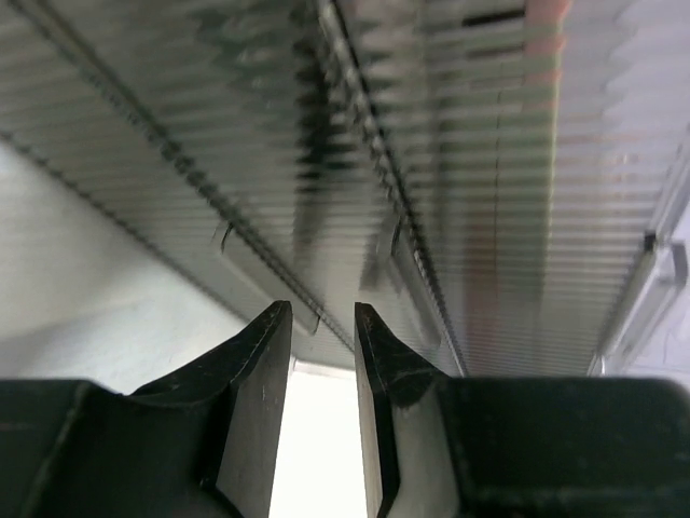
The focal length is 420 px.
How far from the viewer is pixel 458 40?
0.242 feet

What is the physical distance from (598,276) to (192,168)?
0.127 metres

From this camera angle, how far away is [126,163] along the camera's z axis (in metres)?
0.133

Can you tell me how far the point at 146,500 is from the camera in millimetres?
46

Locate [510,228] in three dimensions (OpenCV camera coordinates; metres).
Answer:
(0.049, -0.010, 0.118)

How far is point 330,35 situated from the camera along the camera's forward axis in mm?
79

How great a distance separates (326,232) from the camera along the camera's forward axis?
14.4 centimetres

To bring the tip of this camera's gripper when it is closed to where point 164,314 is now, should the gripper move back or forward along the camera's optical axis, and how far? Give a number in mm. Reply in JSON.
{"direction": "forward", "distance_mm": 27}

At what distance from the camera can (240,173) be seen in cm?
12.5

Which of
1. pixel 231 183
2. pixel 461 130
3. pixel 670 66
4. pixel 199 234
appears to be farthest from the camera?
pixel 199 234

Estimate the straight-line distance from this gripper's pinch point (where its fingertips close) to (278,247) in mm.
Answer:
30

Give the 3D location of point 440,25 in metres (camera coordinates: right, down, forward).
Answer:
(0.017, -0.040, 0.071)

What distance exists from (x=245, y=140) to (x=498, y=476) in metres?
0.101

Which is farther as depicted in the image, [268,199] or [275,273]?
[275,273]

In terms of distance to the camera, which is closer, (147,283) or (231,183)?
(231,183)

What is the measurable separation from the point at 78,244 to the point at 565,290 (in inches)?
6.61

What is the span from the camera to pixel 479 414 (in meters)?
0.033

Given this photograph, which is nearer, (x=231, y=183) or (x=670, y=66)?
(x=670, y=66)

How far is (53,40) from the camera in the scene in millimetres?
94

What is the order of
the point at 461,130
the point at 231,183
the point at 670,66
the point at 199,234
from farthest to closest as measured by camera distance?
the point at 199,234 > the point at 231,183 > the point at 461,130 > the point at 670,66

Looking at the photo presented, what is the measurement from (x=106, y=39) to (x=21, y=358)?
94 millimetres

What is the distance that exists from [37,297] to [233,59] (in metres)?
0.099

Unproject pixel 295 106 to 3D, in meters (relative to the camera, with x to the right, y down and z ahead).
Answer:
(-0.009, -0.036, 0.097)

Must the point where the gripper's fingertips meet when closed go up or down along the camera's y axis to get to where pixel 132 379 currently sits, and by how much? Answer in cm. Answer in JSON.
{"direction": "down", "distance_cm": 2.8}

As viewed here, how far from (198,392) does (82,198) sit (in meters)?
0.117

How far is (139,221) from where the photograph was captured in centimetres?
16.3

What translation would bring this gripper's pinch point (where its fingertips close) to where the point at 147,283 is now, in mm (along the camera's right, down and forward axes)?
(-72, -9, 21)
